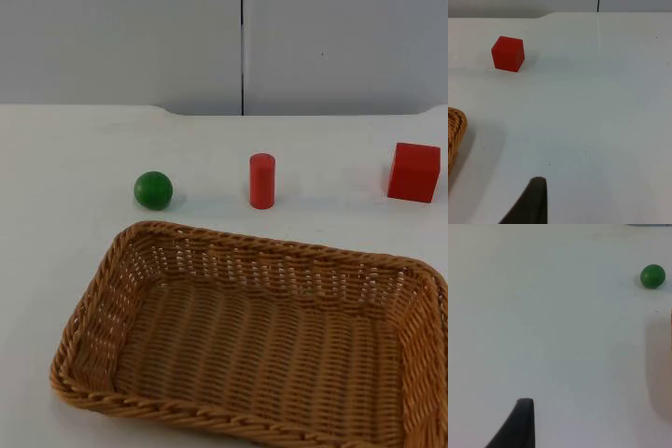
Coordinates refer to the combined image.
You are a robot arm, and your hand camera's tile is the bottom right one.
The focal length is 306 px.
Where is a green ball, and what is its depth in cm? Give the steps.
Position in the image: (653, 275)
Endpoints: (644, 268), (661, 285)
Size in the image = sqrt((661 - 644)^2 + (285 - 268)^2) = 24 px
True size ≈ 4.6 cm
Distance = focal length * true size / size in the image = 306 * 4.6 / 24 = 58.6 cm
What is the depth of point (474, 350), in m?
0.501
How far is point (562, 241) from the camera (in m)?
0.716
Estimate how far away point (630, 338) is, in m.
0.517
